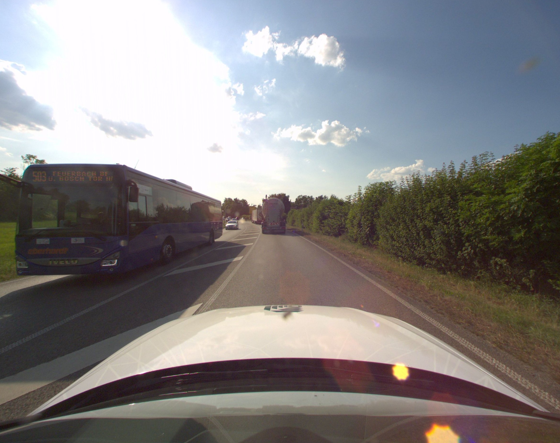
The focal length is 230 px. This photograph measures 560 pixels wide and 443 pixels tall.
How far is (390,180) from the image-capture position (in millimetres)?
12627

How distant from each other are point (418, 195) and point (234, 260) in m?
6.83

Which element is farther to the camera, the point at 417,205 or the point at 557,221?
the point at 417,205

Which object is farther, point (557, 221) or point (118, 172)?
point (118, 172)

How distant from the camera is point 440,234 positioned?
689cm

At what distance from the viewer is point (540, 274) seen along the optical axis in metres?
4.73

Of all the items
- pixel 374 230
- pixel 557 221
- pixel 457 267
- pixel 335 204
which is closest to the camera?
pixel 557 221

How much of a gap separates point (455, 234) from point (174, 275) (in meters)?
7.75

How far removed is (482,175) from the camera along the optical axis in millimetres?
6093

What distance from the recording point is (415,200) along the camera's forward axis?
809 centimetres

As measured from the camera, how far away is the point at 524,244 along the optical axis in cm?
486

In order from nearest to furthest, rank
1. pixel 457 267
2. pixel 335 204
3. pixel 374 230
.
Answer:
pixel 457 267 → pixel 374 230 → pixel 335 204

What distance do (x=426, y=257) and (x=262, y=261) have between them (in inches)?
211

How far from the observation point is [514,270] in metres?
5.03

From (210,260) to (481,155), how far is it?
29.8 ft

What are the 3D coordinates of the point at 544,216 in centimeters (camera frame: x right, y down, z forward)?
(522, -9, 458)

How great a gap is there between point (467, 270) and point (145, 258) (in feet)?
29.0

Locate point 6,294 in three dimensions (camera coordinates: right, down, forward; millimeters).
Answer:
(-5816, 1530, 4940)

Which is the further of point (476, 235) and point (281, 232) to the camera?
point (281, 232)

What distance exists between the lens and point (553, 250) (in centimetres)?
445

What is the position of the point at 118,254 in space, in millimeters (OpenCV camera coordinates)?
(-4424, 872, 6315)

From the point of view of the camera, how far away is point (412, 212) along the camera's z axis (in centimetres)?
789

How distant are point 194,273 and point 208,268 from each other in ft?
1.97
